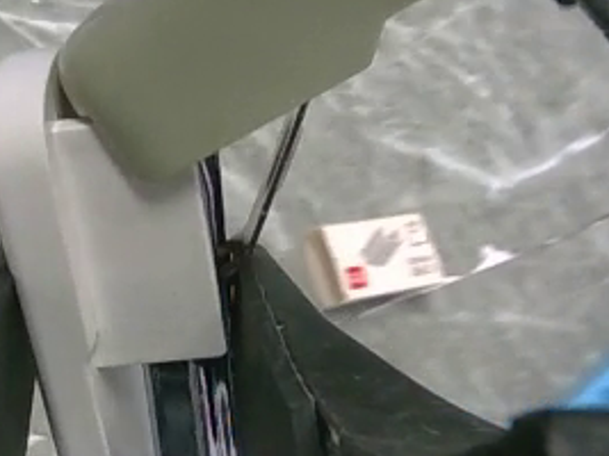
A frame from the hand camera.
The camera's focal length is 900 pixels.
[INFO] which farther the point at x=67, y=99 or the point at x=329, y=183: The point at x=329, y=183.
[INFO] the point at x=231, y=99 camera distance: 10.6 centimetres.
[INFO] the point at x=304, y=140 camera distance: 38.5 centimetres.
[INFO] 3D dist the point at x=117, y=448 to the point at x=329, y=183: 26.0 centimetres.
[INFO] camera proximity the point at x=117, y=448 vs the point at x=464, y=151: The point at x=117, y=448.
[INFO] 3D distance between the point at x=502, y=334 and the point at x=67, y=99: 32.2 centimetres.
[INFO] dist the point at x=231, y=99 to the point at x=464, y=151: 34.3 centimetres.
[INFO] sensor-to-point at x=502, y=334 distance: 40.9 centimetres.
